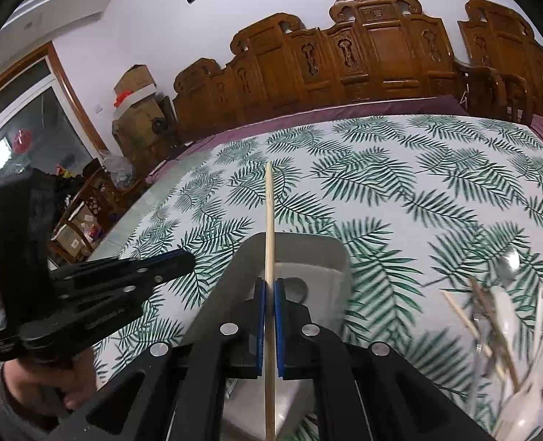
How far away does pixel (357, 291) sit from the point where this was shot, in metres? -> 0.211 metres.
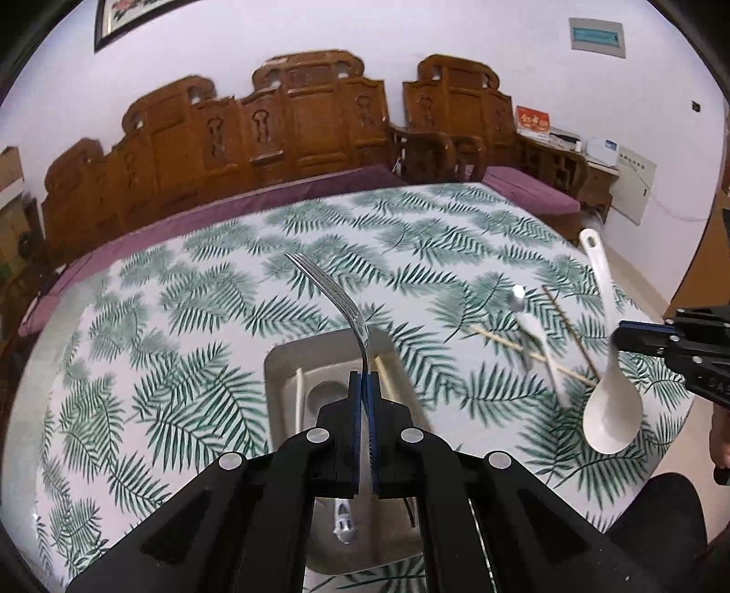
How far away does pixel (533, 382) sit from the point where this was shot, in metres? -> 0.270 metres.
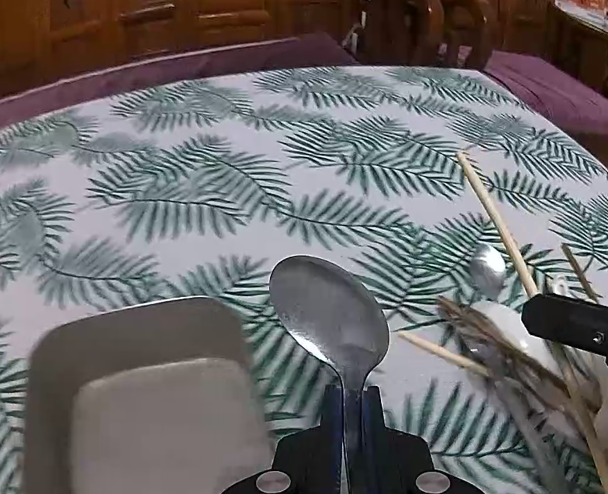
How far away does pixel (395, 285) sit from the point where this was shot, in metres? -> 0.301 metres.
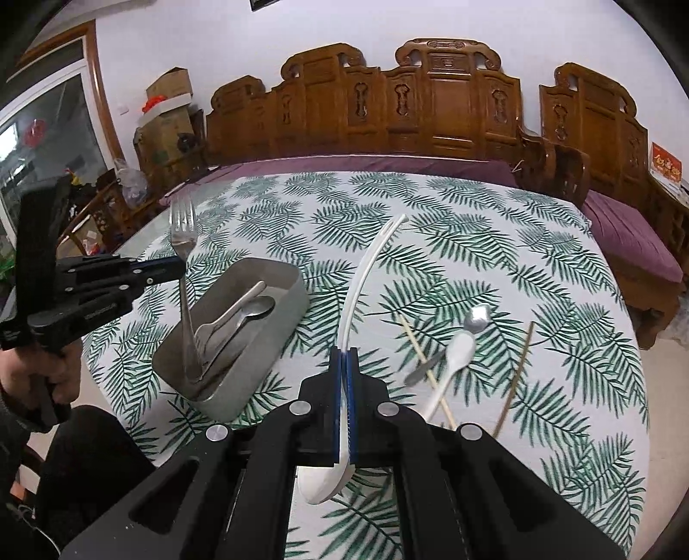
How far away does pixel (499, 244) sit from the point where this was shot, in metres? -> 0.393 metres.
